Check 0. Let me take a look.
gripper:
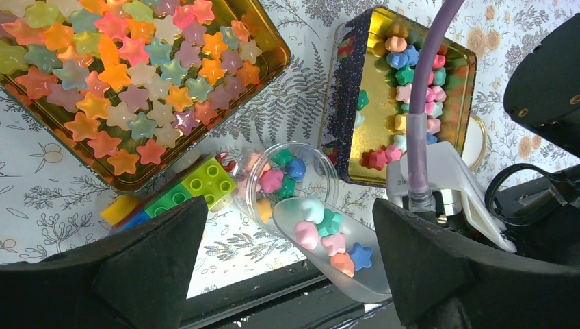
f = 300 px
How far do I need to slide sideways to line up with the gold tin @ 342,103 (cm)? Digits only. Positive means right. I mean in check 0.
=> 5.2
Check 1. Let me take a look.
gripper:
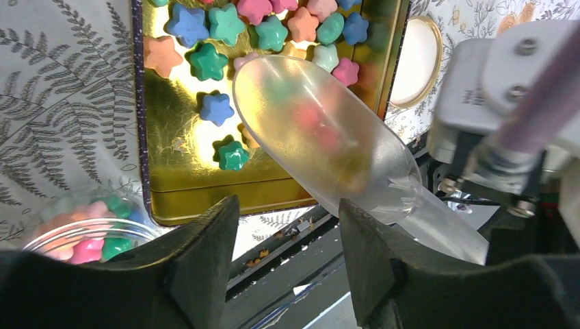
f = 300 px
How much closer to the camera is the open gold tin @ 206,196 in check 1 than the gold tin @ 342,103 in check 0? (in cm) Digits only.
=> 5.7
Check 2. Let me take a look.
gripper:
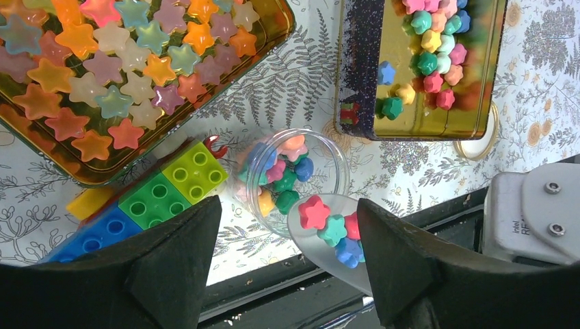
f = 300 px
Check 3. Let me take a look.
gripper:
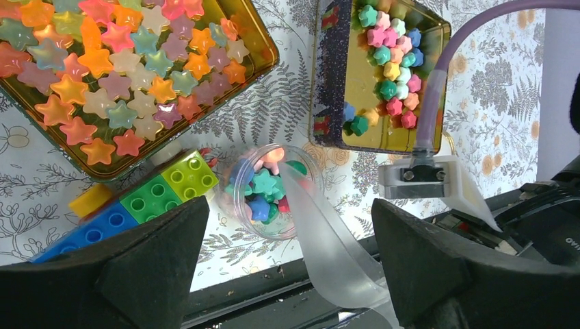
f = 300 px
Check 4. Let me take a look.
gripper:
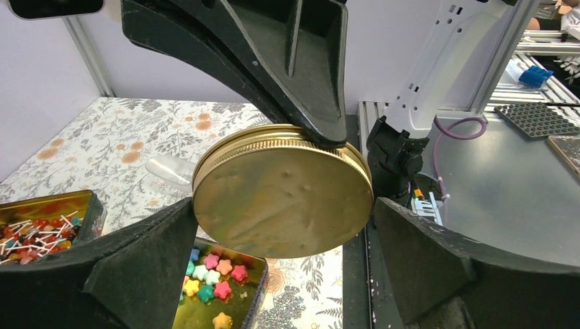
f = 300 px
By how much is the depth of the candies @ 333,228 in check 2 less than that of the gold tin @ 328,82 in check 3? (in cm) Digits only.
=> 10.4
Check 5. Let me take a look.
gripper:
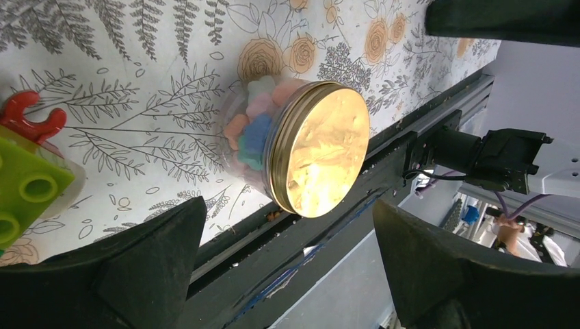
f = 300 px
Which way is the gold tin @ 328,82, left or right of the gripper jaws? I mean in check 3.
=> right
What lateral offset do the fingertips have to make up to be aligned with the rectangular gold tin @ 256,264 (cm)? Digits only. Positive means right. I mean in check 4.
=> -4.9
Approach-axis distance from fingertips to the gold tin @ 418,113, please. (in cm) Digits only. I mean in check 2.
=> 18.7
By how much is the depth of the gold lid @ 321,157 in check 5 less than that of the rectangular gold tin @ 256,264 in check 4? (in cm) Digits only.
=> 26.1
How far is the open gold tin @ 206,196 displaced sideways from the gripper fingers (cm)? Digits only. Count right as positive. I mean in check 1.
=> -6.6
